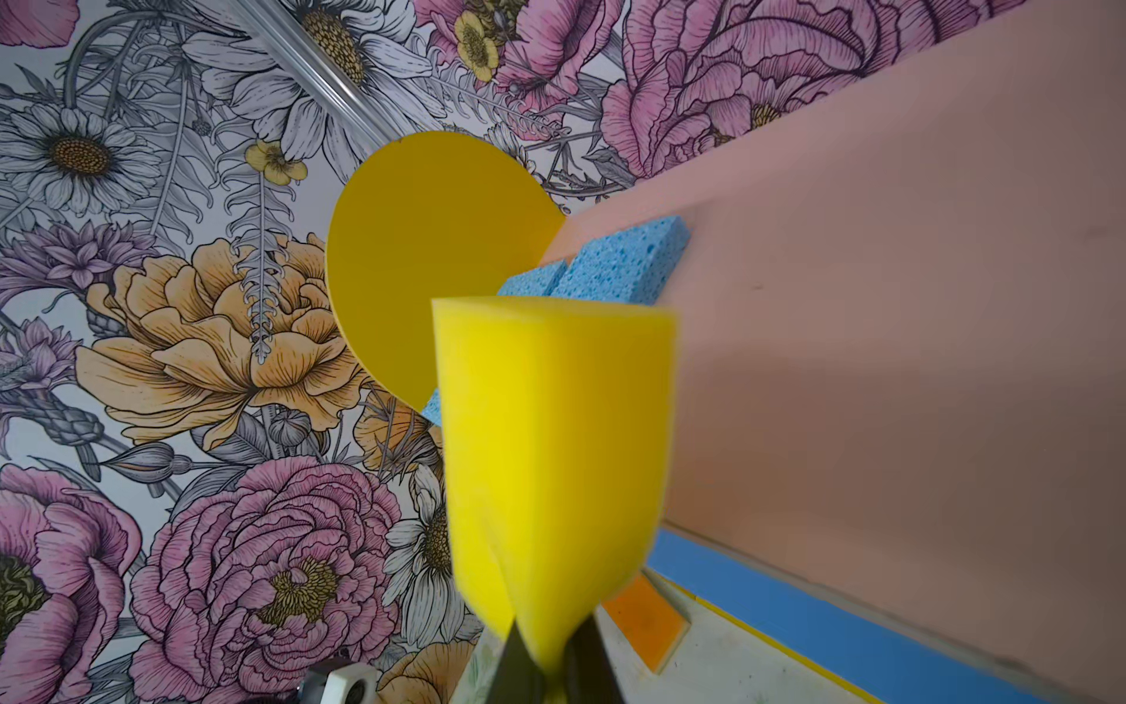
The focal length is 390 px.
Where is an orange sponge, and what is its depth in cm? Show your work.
Position in the image: (654, 626)
Edges: (628, 640), (671, 604)
Size in the image = sqrt((671 - 628)**2 + (640 - 604)**2) = 56 px
Physical size ~ 7.1 cm
Depth = focal length * physical size / size in the image = 390 * 7.1 / 56 = 49.4 cm
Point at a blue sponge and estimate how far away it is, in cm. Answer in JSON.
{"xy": [623, 265], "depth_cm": 19.9}
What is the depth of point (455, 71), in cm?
49.2
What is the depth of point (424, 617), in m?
0.70
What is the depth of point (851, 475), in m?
0.09
